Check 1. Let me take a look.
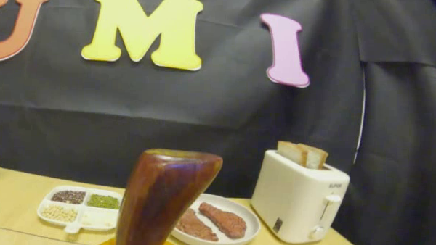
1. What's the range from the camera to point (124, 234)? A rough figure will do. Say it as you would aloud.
Seven centimetres.
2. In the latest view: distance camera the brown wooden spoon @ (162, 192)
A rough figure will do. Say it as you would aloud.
Seven centimetres.
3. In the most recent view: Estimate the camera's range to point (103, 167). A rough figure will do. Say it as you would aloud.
Fifty-nine centimetres.
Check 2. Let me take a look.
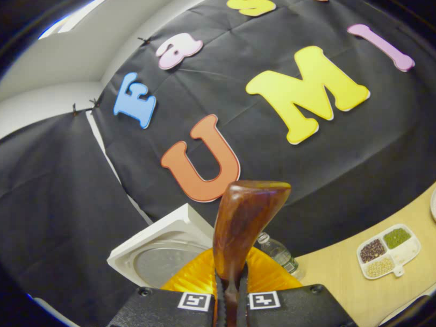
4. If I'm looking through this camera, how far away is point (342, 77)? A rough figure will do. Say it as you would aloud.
Thirty-nine centimetres.
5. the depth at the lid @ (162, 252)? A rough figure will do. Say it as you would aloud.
Twenty-two centimetres.
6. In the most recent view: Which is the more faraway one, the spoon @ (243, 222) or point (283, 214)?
Point (283, 214).
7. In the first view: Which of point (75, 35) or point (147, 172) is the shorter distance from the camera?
Point (147, 172).
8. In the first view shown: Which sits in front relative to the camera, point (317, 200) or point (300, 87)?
Point (317, 200).
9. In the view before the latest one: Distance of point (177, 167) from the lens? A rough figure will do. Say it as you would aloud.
Seven centimetres.
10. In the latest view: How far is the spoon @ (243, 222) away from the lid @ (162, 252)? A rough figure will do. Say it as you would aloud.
Twenty-one centimetres.
